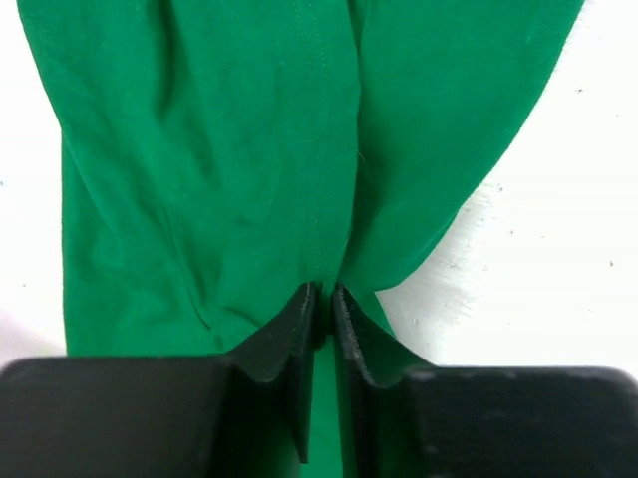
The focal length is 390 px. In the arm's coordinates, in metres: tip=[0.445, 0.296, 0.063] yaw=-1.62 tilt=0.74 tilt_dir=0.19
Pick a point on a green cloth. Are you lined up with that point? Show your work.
Green cloth: pixel (260, 148)
Going straight down, the gripper lands at: (335, 277)
Offset right in the image ≈ -0.037 m
Offset up in the image ≈ 0.056 m
Image right, in the arm's axes = (cos(yaw), sin(yaw)) = (cos(-1.62), sin(-1.62)) = (-0.049, -0.999)
Image up, in the arm's axes = (-sin(yaw), cos(yaw)) = (0.999, -0.049)
Move = offset right × image right + offset up × image up = -0.037 × (-0.049, -0.999) + 0.056 × (0.999, -0.049) = (0.058, 0.034) m
New position = tip + move = (0.445, 0.296) + (0.058, 0.034) = (0.503, 0.330) m
Distance to move = √(0.058² + 0.034²) = 0.067 m
Lined up (within 0.02 m)? 0.067 ≥ 0.02, so no
